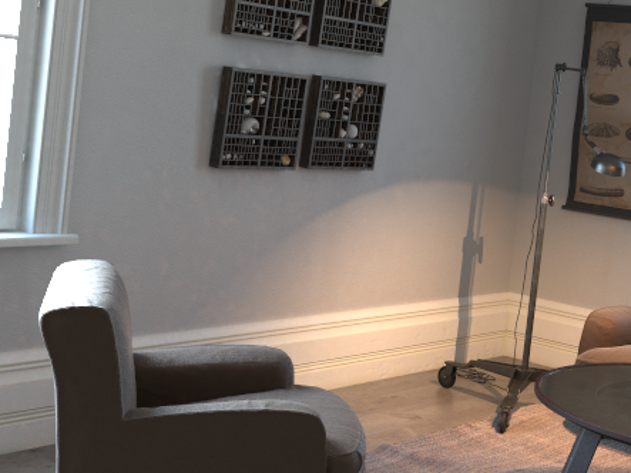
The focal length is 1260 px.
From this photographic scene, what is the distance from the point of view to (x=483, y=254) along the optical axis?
6.88 m

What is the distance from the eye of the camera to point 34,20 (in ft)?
14.8

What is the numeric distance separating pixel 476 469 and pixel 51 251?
1.76m

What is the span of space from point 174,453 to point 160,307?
1.79 meters

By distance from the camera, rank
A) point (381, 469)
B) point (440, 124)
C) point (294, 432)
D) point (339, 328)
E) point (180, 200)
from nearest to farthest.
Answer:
point (294, 432)
point (381, 469)
point (180, 200)
point (339, 328)
point (440, 124)

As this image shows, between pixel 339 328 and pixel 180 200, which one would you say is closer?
pixel 180 200

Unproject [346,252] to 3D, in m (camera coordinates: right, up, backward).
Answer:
(0.15, -0.08, -5.97)

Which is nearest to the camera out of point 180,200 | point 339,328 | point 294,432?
point 294,432

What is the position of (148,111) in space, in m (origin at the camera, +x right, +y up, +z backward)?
(-0.64, 0.48, -4.92)

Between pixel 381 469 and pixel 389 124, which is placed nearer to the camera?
pixel 381 469

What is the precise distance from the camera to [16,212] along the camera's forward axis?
4588 millimetres

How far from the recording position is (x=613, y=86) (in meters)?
6.62

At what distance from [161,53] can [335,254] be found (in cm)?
145

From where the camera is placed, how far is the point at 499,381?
6.47 m

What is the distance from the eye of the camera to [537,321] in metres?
6.97

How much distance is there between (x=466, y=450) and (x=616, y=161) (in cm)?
131

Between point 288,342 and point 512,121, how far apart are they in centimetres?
202

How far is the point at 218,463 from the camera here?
3.40 meters

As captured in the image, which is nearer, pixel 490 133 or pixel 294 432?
pixel 294 432

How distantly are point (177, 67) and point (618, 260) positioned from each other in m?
2.86

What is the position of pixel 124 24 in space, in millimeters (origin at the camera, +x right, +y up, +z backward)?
(-709, 790, -4754)

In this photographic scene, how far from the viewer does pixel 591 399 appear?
4118 mm

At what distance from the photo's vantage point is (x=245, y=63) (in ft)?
17.3
